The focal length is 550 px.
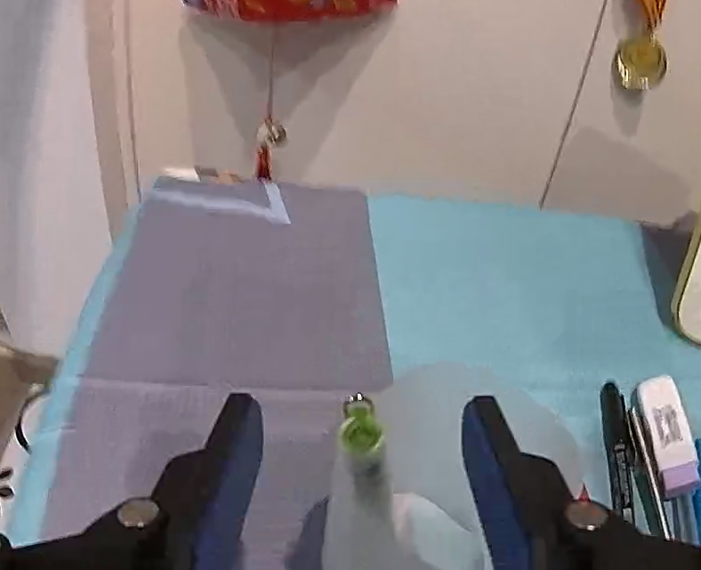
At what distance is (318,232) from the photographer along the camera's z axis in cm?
38.2

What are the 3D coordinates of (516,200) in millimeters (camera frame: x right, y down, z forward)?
(212, -107, 670)

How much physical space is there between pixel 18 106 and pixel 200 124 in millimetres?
224

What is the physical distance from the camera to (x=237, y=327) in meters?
0.306

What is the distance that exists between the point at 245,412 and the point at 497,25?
540mm

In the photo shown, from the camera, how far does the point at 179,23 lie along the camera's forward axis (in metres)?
0.523

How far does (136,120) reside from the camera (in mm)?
601

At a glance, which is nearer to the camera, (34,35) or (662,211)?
(34,35)

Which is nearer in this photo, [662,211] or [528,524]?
[528,524]

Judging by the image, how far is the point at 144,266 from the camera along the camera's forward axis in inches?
13.14

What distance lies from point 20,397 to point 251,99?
65.6 cm

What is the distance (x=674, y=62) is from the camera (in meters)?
0.531

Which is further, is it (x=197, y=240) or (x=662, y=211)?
(x=662, y=211)

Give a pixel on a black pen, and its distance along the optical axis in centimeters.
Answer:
(615, 448), 26.1 centimeters

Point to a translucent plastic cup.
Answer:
(410,545)

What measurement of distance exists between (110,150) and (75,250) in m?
0.152

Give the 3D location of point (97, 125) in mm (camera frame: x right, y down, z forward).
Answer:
(-284, -176, 545)

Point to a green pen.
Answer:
[359, 448]

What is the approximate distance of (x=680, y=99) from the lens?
561mm

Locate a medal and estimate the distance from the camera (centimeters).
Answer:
(641, 60), 52.0 centimeters

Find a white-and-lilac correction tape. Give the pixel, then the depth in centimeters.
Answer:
(663, 424), 26.2 centimeters

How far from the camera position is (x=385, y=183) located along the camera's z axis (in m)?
0.660
